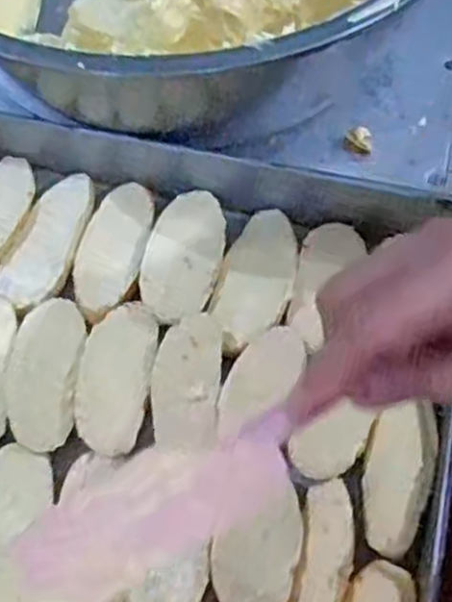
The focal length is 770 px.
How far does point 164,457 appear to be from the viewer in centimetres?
40.2

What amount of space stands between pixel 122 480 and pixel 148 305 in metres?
0.096

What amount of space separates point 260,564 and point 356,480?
0.063m

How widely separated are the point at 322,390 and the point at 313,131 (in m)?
0.261

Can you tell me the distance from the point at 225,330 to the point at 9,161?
7.27 inches

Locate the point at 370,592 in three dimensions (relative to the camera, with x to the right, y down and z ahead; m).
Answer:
(0.067, 0.135, 0.362)

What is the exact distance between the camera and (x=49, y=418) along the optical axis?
41.8 cm

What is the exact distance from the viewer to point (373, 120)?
502mm

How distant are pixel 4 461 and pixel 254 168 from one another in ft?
0.692

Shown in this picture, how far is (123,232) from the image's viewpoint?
18.21 inches

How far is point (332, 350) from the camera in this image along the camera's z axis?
269 mm

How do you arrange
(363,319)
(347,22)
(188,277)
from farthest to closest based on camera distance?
(188,277) → (347,22) → (363,319)

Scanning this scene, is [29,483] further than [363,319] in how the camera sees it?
Yes

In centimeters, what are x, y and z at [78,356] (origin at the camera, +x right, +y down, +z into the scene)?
(-8.2, 3.0, 43.1)

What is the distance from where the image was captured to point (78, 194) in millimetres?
475

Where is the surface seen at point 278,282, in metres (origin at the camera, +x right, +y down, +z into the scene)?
(0.030, -0.011, 0.443)

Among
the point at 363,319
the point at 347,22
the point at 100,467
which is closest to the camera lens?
the point at 363,319

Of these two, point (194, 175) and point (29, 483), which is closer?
point (29, 483)

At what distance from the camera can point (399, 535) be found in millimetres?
369

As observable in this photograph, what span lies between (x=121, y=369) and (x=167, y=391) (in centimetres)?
3.0

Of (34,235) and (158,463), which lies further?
(34,235)

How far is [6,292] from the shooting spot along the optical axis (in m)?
0.451

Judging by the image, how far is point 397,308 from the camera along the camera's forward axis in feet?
0.851
